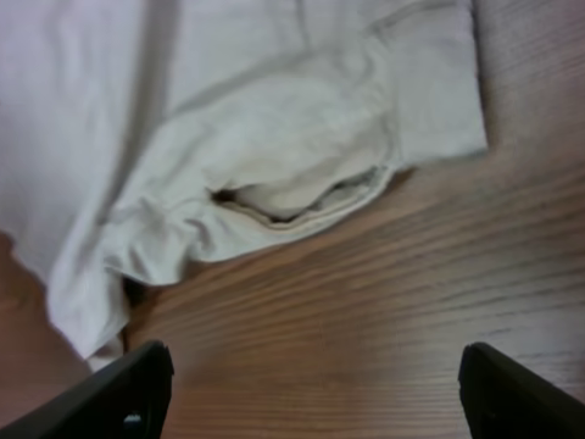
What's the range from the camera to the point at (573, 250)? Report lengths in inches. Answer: 7.9 inches.
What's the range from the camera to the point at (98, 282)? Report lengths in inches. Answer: 12.7 inches.
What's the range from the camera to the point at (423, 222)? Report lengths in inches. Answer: 9.3 inches.
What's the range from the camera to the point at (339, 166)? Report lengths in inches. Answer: 9.1 inches.
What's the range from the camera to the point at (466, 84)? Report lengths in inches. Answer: 7.4 inches.
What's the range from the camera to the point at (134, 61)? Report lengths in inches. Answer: 12.6 inches.
